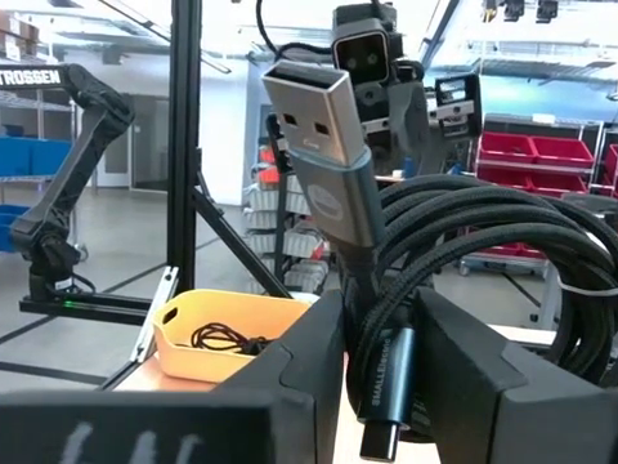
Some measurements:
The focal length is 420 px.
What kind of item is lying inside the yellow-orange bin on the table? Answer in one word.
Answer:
Cable
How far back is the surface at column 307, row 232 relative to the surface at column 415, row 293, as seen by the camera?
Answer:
Approx. 2.68 meters
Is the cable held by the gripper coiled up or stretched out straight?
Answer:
The cable is coiled up in a bundle.
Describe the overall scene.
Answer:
A dark gripper holds a braided cable with a USB plug in a bright workshop. Behind it are a table with a container on it, a black robot arm on the left, and shelves of red and blue bins further back.
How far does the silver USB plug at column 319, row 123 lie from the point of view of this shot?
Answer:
Approx. 0.07 meters
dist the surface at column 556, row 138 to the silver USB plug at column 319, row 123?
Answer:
Approx. 4.31 meters
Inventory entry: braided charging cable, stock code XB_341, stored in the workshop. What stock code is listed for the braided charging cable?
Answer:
XB_341
